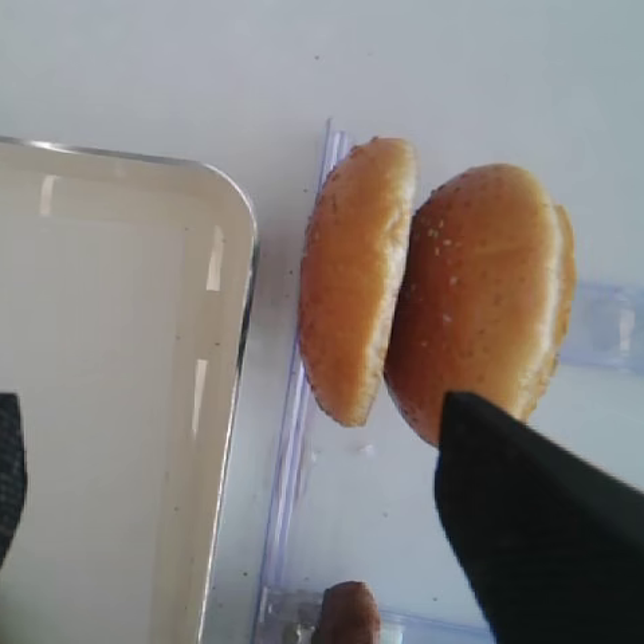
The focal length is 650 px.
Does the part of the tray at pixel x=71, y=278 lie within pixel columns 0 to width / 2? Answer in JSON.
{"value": "yes"}

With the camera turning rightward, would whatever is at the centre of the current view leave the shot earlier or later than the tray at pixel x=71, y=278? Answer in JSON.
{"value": "later"}

